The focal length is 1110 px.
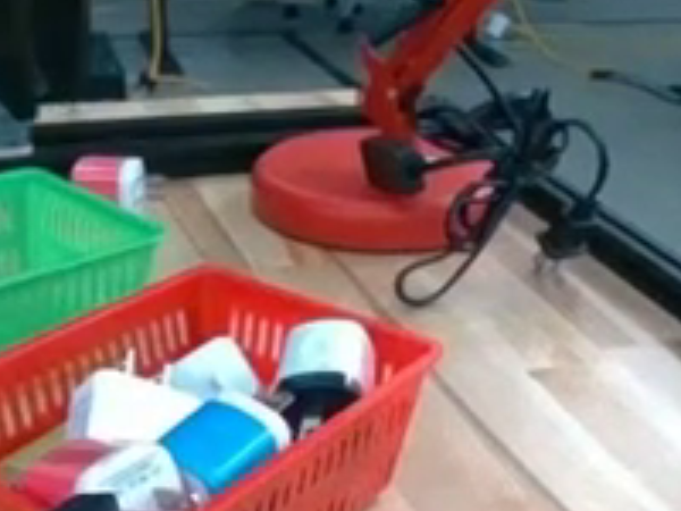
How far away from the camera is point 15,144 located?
2.231 feet

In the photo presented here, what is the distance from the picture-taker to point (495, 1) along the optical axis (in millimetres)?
547

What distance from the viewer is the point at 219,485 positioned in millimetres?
309

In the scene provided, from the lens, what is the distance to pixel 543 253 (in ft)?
2.006

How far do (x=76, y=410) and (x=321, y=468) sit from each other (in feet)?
0.261

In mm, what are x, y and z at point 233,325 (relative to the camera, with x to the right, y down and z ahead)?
(-41, 28, 430)

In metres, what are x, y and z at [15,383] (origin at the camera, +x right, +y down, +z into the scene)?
(-0.108, 0.043, 0.368)

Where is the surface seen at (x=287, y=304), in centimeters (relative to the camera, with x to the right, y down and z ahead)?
(-2.0, 1.9, 41.5)

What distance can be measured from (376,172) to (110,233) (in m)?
0.170

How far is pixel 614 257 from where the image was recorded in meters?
0.589

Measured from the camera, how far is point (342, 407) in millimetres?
356

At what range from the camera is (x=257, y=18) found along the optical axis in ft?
16.822

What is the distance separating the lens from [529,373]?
0.491 metres

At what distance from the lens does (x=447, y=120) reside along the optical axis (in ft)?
2.079

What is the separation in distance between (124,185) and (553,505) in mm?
333
